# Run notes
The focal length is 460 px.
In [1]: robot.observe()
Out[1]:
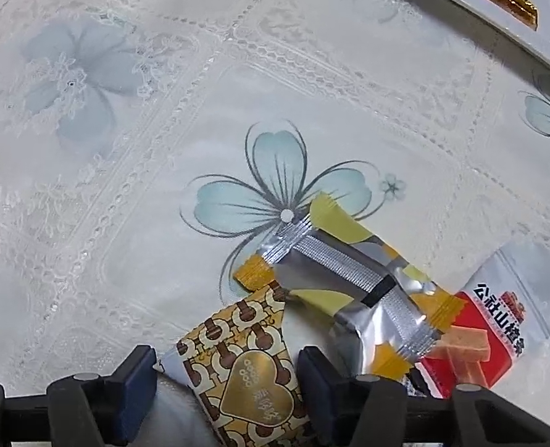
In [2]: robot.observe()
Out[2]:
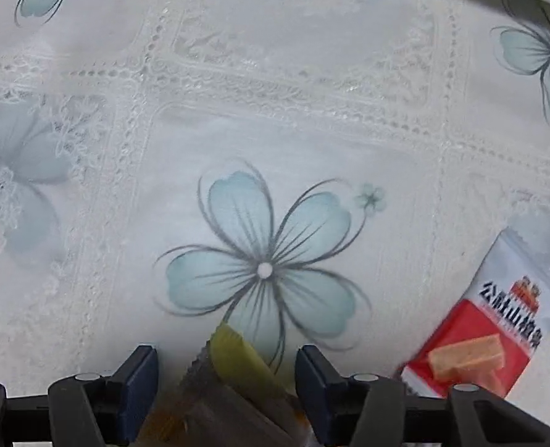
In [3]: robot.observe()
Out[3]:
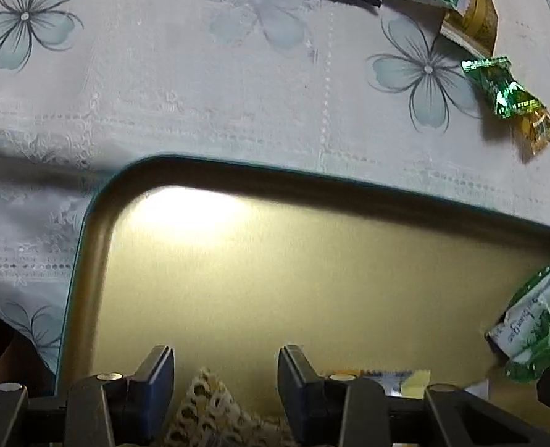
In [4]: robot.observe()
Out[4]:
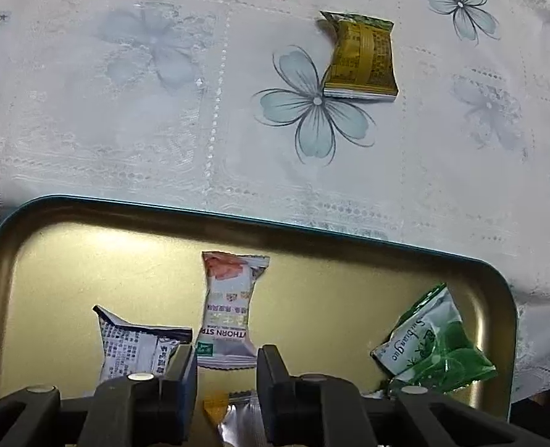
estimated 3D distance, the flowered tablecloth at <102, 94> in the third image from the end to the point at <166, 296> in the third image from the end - 9 centimetres
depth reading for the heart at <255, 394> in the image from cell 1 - 14 centimetres
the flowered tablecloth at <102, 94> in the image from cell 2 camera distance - 18 centimetres
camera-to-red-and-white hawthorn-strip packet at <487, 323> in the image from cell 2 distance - 16 centimetres
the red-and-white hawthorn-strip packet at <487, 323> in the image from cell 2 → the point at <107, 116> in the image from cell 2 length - 17 centimetres
